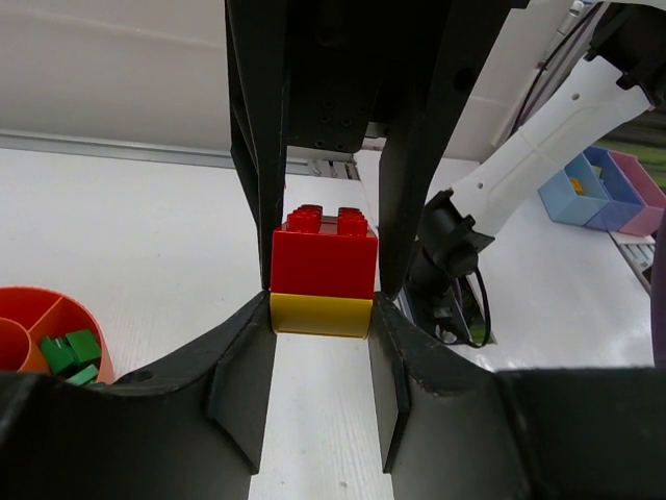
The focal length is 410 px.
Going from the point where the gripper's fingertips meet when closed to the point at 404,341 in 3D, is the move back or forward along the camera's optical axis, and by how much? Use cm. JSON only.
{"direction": "back", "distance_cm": 5.5}

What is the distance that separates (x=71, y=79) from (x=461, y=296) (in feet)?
2.129

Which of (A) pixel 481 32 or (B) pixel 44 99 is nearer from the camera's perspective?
(A) pixel 481 32

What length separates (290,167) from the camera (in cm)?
70.3

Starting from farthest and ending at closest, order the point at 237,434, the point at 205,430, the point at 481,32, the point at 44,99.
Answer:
the point at 44,99 > the point at 481,32 > the point at 237,434 > the point at 205,430

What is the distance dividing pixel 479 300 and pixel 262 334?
1.751 ft

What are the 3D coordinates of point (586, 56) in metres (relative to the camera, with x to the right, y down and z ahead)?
(0.233, -0.185, 0.375)

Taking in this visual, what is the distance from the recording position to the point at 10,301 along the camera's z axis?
34.1cm

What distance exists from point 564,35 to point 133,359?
2.542 ft

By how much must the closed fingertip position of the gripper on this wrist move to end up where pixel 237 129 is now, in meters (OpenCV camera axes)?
(-0.038, -0.072, 0.031)

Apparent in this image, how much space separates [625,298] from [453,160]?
39.0 cm

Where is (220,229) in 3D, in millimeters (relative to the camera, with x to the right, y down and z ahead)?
(-158, -36, 555)

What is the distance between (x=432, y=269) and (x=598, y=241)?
1.513ft

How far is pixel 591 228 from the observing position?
0.793m

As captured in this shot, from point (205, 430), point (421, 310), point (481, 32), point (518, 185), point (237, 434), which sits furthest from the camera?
point (421, 310)

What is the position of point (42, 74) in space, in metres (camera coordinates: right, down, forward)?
(-0.420, -0.259, 0.576)

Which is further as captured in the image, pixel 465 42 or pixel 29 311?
pixel 29 311

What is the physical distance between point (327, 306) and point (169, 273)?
41.5cm

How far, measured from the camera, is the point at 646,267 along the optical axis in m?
0.758

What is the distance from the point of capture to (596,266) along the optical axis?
2.379 ft

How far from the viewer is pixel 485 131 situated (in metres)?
0.787

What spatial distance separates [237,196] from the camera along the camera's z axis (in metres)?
0.604

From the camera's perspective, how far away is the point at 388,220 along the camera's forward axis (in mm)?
155

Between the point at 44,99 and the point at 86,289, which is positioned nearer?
the point at 86,289

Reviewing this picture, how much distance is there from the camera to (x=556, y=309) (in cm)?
62.7

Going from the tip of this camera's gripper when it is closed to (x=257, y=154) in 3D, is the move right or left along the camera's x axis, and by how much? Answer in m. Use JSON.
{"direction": "left", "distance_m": 0.020}

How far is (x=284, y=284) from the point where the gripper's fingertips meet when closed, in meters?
0.027
